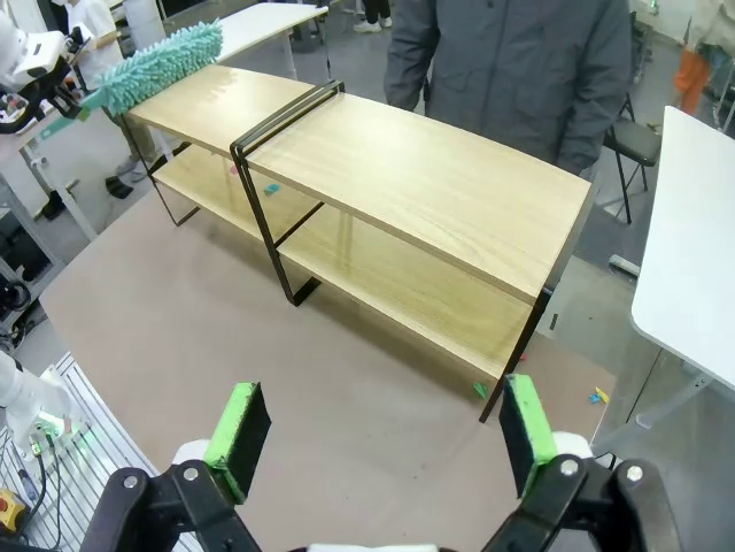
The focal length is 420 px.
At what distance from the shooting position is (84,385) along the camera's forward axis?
2.785 ft

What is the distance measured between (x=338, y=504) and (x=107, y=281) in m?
0.728

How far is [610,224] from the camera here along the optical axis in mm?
1873

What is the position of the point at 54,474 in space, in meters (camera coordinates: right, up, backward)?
(-0.733, -0.445, -0.691)

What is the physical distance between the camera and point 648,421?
933mm

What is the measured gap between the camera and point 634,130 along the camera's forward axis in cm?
186.0

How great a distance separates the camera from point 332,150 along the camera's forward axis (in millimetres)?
502

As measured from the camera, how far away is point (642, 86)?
2778 mm

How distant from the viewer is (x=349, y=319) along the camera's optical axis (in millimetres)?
752

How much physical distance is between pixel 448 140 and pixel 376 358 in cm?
38.0

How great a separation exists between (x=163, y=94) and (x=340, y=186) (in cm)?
48.2

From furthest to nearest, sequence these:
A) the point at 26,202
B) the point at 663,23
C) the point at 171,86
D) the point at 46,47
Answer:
1. the point at 663,23
2. the point at 26,202
3. the point at 171,86
4. the point at 46,47

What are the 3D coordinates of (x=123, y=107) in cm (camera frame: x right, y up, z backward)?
(-46.2, 33.2, -63.5)

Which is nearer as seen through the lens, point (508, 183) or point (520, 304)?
point (508, 183)

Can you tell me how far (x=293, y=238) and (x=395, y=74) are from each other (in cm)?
47.7

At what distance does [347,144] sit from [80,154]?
11.942ft

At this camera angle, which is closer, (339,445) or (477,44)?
(339,445)

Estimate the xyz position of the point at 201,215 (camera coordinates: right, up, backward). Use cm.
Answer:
(-41.0, 16.7, -95.3)

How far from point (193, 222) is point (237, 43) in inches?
51.62

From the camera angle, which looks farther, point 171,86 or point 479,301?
point 171,86

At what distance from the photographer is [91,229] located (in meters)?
2.067

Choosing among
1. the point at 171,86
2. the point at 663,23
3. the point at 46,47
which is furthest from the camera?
the point at 663,23

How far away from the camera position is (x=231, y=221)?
2.274ft
